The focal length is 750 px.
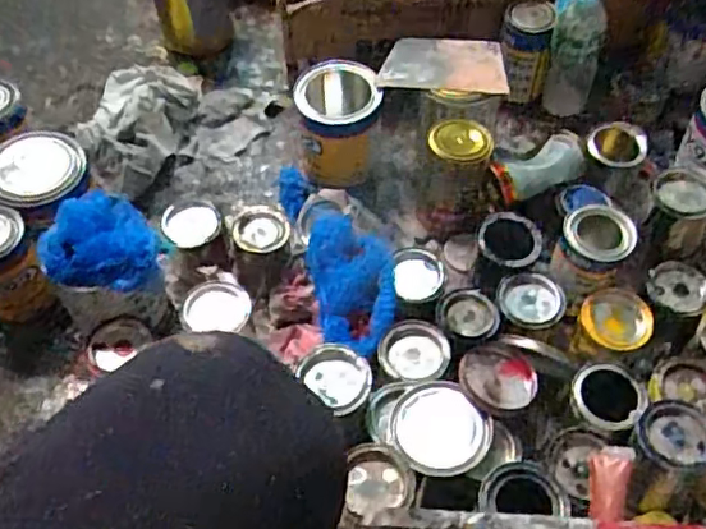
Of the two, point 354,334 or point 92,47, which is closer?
point 354,334

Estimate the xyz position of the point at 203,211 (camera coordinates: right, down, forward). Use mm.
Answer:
(-171, -61, 870)

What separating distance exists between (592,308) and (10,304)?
2.127ft

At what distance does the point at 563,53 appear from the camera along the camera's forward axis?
940mm

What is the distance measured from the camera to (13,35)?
3.855 ft

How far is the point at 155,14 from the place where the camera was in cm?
109.8

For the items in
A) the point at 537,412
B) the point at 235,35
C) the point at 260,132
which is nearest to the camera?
the point at 537,412

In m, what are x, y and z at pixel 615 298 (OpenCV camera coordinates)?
(0.283, 0.036, 0.799)

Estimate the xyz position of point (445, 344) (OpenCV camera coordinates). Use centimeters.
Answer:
(9.7, 8.4, 78.1)

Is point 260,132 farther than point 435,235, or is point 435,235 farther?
point 260,132

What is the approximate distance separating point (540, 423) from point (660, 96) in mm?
528

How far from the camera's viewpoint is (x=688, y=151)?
3.016 feet

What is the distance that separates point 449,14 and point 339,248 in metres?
0.421

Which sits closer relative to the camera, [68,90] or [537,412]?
[537,412]

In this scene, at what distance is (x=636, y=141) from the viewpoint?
2.990 ft

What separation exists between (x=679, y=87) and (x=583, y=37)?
0.222 m

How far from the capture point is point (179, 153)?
100.1 centimetres

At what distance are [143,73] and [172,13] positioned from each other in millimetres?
93

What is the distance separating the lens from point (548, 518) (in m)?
0.608

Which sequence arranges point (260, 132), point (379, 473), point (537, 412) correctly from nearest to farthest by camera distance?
point (379, 473) < point (537, 412) < point (260, 132)

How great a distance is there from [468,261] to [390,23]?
1.210 ft

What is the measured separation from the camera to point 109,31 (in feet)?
3.668

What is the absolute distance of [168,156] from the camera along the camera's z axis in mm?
957
